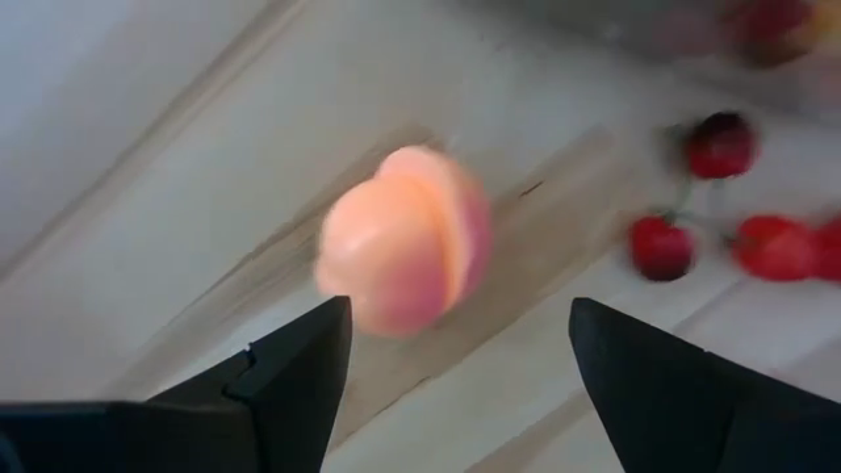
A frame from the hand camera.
How much left-right adjustment before the fingers are lined up with the small dark red berry at <719, 145>? Answer in inches. Leave out the unit. Count left as positive.
-3.5
What two moves in the plane normal to the approach direction would put the TCP in line with the peach-coloured toy fruit at <404, 248>? Answer in inches. Leave out the unit. Positive means left and down.
[0.6, -0.4]
How far forward must the end effector still travel before its fingertips come level with the small dark red berry at <719, 145>? Answer in inches. Leave out the unit.
1.9
What distance separates the peach-coloured toy fruit at <404, 248> from the camera? Answer in inches. Leave out the unit.
4.9
To aim at the small dark red berry at <719, 145>, must I shift up or down in what my camera sees?
up
